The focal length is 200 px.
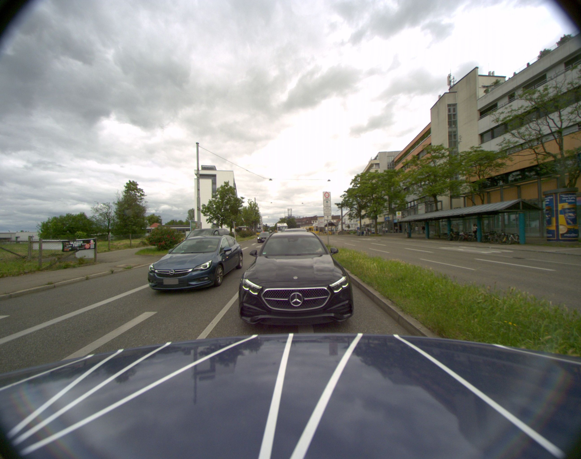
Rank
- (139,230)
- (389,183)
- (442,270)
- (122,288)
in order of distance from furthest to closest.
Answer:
(139,230)
(389,183)
(442,270)
(122,288)

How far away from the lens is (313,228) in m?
76.1

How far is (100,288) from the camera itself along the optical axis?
21.4 feet

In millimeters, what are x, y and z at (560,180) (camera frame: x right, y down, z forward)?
(22786, -4322, 17284)

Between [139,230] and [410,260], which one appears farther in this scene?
[139,230]

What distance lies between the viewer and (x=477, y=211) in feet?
61.8

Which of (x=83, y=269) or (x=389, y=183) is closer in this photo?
(x=83, y=269)

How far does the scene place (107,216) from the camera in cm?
4417

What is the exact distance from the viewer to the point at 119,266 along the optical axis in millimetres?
10339

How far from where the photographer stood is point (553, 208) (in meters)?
15.1

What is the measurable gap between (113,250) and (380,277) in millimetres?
21192

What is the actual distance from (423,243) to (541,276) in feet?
52.7

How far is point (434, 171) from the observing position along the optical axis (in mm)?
26605

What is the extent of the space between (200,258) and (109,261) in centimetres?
1026

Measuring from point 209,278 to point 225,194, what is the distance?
948 inches

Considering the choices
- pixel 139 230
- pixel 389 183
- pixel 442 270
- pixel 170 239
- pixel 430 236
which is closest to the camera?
pixel 442 270

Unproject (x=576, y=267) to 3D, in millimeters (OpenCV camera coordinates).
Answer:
(12805, 1606, 9182)

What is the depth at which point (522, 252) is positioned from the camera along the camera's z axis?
45.5 feet

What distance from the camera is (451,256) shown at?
1270cm

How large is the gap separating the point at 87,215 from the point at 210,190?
121 ft

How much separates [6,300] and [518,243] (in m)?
29.2

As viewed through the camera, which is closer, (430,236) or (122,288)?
(122,288)

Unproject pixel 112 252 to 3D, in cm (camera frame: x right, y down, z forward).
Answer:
(-1465, 171, 1667)
